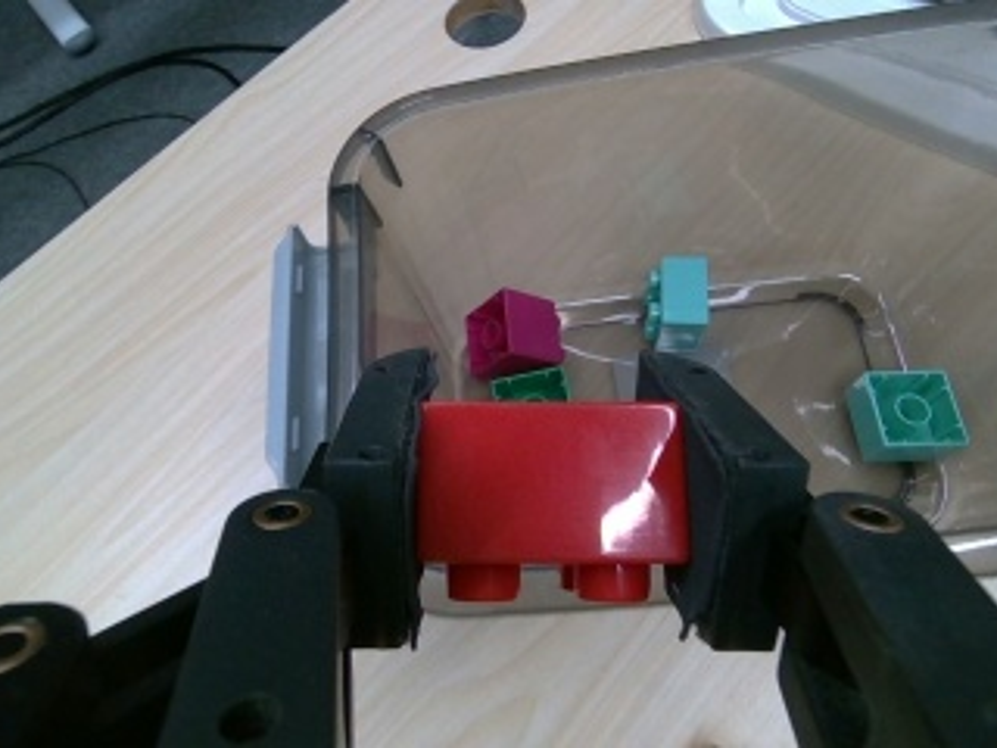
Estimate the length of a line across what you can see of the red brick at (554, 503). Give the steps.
Real span ≈ 2.1 cm
Opposite edges: (554, 403), (554, 565)
Apparent span = 565 − 403 = 162 px
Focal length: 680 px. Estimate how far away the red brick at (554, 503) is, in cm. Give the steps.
Depth = focal length × real span / apparent span = 680 × 2.1 / 162 = 8.8 cm
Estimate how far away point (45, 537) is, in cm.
32.3
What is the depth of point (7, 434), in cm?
34.8
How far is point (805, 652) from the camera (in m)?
0.07
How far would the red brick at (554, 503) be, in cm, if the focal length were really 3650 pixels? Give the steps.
Depth = focal length × real span / apparent span = 3650 × 2.1 / 162 = 47.3 cm
